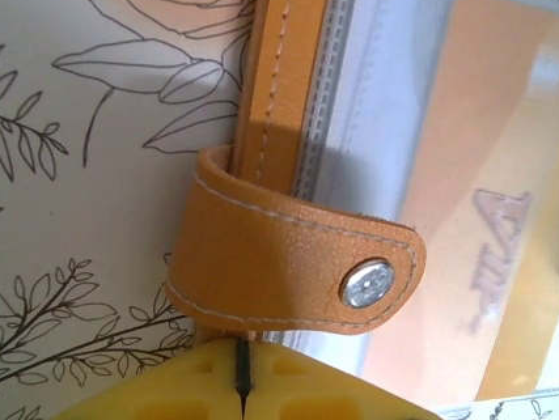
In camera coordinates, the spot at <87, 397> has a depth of 8.5 centimetres.
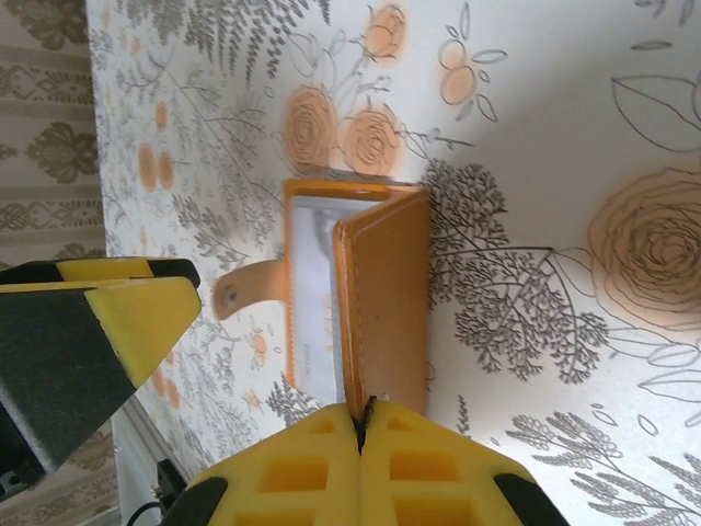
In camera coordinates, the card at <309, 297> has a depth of 19.0 centimetres.
